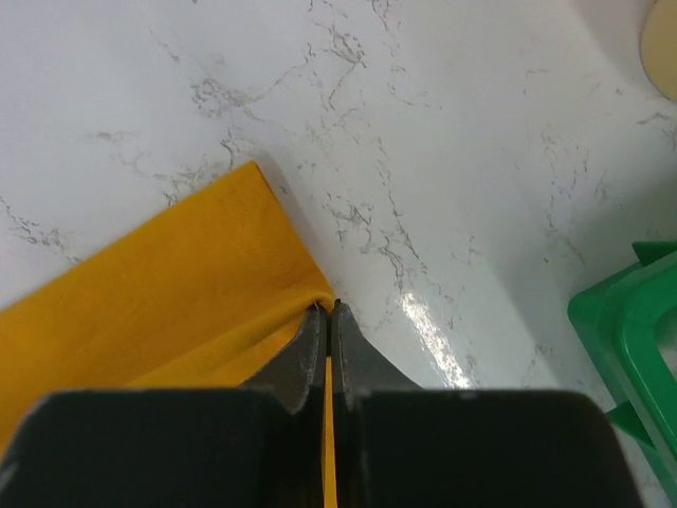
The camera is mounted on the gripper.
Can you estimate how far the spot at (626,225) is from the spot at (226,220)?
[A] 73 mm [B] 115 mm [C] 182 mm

C

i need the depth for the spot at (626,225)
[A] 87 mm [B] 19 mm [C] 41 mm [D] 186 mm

D

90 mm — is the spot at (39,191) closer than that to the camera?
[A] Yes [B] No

B

